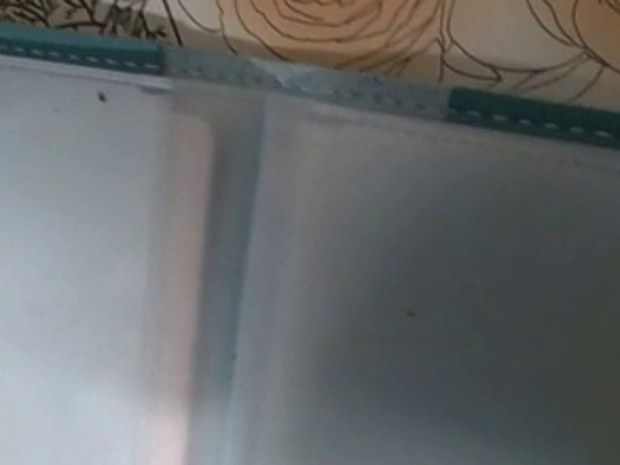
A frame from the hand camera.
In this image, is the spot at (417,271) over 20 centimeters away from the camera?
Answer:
No.
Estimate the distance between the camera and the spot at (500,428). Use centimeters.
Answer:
About 9.6 centimeters.
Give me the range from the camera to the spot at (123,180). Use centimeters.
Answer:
About 11.3 centimeters.
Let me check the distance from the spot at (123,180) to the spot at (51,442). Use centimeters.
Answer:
About 4.4 centimeters.
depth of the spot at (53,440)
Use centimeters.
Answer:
About 12.6 centimeters.
